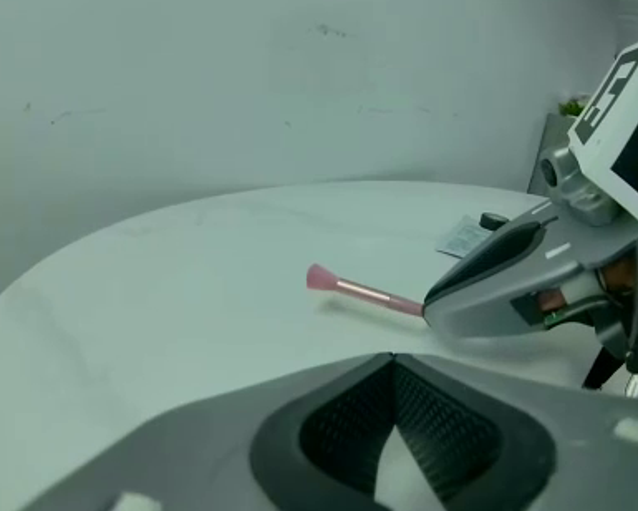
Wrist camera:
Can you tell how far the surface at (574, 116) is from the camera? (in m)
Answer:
~0.562 m.
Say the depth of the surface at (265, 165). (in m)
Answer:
~0.483 m.
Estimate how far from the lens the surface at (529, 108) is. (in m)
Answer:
~0.593 m.
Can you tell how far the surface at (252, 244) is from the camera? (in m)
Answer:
~0.321 m.
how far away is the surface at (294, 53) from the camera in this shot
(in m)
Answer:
~0.384 m.
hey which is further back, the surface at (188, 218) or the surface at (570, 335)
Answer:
The surface at (188, 218).
